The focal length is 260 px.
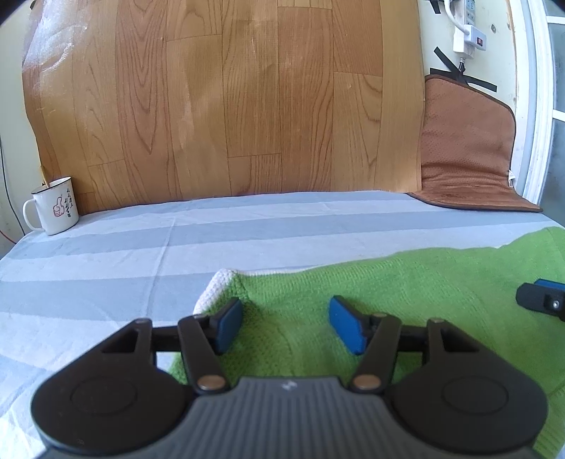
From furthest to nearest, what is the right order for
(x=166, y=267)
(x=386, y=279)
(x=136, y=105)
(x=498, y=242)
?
(x=136, y=105), (x=498, y=242), (x=166, y=267), (x=386, y=279)

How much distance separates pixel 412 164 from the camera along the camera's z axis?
0.449m

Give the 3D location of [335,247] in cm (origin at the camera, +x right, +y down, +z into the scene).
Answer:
(5.0, 0.4, 27.6)

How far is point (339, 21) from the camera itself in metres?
0.306

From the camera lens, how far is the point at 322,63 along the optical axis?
344 mm

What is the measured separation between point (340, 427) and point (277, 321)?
10.2 centimetres

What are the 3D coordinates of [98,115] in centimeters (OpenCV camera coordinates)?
(-31.0, -20.9, 30.7)

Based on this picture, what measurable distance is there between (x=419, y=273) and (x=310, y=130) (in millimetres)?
326

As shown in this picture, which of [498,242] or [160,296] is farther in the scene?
[498,242]

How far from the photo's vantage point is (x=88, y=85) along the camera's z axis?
0.274 m

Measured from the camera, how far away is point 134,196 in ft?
1.308

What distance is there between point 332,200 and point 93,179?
420mm

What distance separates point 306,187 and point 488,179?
1.454ft

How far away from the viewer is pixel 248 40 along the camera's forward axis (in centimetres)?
31.2

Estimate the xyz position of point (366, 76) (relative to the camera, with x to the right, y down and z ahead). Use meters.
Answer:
(0.130, -0.278, 0.359)

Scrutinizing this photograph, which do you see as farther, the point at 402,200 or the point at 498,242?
the point at 402,200

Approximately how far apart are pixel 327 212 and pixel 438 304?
0.811 ft

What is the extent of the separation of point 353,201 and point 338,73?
0.213m

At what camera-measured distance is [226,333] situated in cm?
11.2

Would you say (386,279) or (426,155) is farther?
(426,155)

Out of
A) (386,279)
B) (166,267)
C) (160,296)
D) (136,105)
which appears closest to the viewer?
(386,279)

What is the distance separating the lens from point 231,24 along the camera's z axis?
0.290 metres

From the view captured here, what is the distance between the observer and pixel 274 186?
1.446ft
